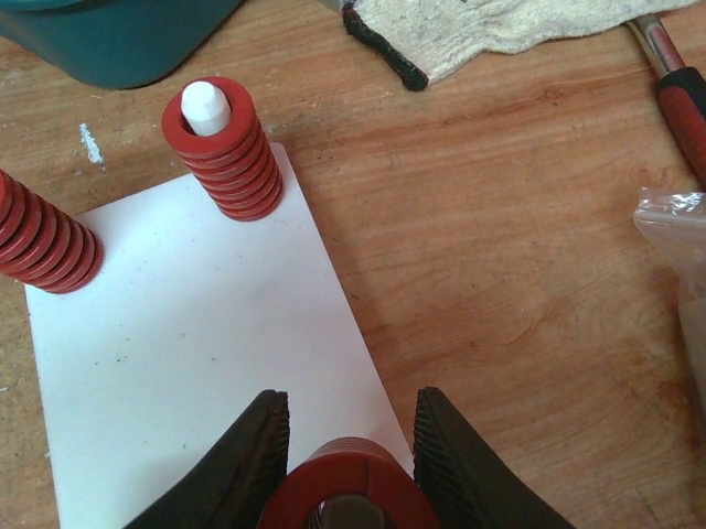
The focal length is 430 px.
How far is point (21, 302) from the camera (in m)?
0.186
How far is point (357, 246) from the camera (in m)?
0.188
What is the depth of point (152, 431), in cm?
15.3
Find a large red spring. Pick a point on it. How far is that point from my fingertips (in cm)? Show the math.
Where the fingertips would meet: pixel (353, 410), depth ≈ 9.6 cm
Large red spring: pixel (234, 164), depth ≈ 14.1 cm
Forward = object depth − fingertip depth = 14.1 − 9.6 = 4.5 cm
Right of the fingertips ≈ -3.9 cm
Down from the fingertips ≈ -6.5 cm
Distance = √(forward² + right² + down²) = √(4.5² + (-3.9)² + (-6.5)²) = 8.8 cm
